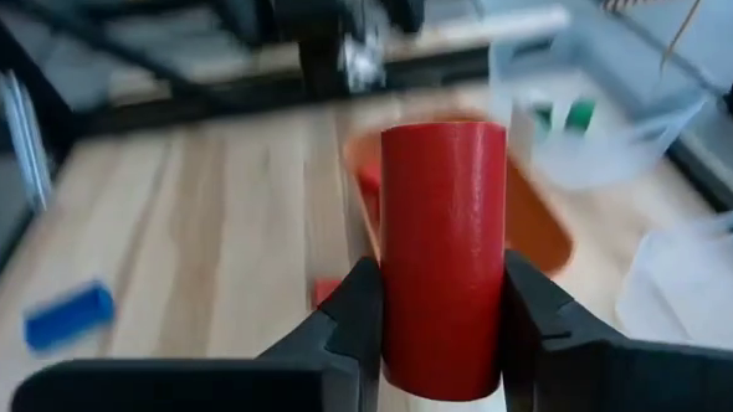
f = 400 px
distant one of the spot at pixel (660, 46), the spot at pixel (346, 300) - The spot at pixel (660, 46)
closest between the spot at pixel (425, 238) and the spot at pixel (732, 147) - The spot at pixel (425, 238)
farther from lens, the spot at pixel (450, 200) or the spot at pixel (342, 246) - The spot at pixel (342, 246)
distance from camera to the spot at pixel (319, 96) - 57 cm
